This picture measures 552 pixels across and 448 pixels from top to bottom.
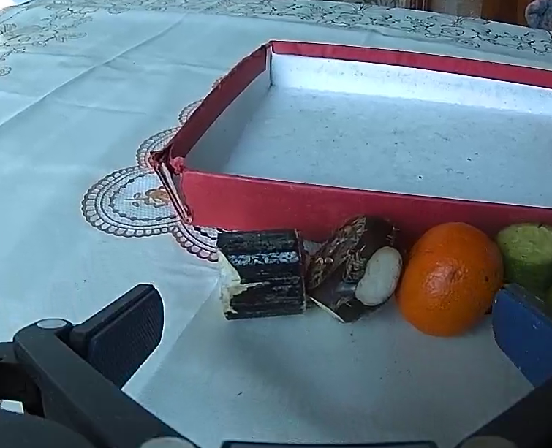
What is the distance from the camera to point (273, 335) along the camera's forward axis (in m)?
0.20

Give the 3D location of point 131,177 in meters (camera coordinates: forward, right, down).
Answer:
(0.296, -0.080, -0.025)

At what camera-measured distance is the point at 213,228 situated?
9.88 inches

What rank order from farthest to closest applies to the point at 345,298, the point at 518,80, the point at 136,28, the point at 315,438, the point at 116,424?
1. the point at 136,28
2. the point at 518,80
3. the point at 345,298
4. the point at 315,438
5. the point at 116,424

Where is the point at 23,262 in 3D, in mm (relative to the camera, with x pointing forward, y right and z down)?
(232, -116, 20)

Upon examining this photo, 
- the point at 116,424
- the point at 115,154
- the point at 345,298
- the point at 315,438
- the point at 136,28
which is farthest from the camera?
the point at 136,28

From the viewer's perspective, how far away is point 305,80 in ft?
1.29

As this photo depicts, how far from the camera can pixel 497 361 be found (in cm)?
18.9

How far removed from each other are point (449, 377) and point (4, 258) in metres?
0.20

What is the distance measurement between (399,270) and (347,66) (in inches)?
9.02

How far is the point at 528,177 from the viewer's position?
0.974 feet

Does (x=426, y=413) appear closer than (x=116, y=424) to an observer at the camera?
No

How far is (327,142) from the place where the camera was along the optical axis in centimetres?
33.0

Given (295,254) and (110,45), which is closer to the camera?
(295,254)

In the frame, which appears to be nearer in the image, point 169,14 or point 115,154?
point 115,154

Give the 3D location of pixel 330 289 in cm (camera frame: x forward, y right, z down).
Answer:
(19.3, 1.9, 2.3)

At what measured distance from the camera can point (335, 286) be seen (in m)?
0.19

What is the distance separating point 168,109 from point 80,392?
31.5 centimetres

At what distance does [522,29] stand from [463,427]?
0.58m

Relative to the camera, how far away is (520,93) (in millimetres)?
365

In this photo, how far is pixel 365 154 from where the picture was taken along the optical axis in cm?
31.9

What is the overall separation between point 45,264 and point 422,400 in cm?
16.7

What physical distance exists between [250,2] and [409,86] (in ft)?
1.17
